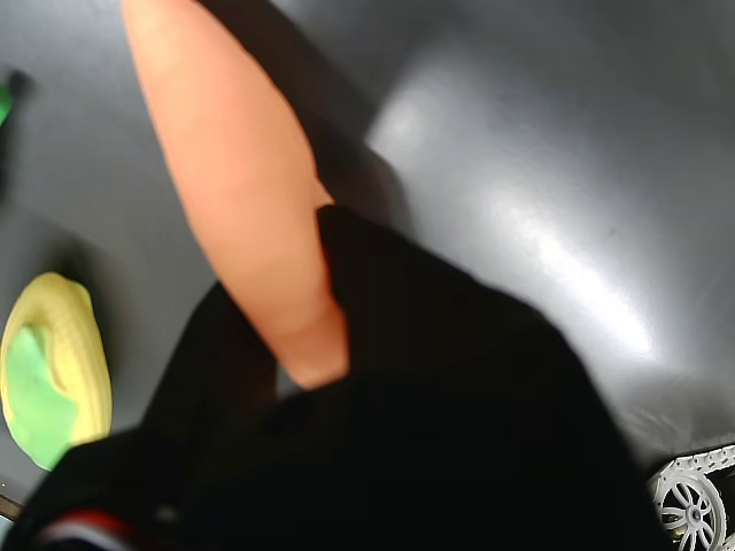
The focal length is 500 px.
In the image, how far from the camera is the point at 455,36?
10.9 centimetres

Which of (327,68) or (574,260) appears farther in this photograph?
(574,260)

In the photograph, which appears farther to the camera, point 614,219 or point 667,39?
point 614,219

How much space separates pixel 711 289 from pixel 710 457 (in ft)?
0.825

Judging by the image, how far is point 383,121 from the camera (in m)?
0.124

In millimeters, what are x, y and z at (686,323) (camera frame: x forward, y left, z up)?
(188, -155, -21)

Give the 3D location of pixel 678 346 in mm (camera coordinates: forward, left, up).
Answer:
(199, -160, -33)

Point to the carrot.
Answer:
[236,172]

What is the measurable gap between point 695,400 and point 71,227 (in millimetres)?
338

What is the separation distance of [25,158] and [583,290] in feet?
0.646

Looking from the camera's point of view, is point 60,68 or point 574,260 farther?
point 574,260

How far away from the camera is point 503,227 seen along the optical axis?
0.147 meters

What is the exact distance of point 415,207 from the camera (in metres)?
0.141

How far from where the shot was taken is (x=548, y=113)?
0.122 meters

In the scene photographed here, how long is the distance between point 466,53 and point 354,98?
0.031 meters

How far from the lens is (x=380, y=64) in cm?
11.4

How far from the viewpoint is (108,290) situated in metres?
0.157

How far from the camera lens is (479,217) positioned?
0.474 feet
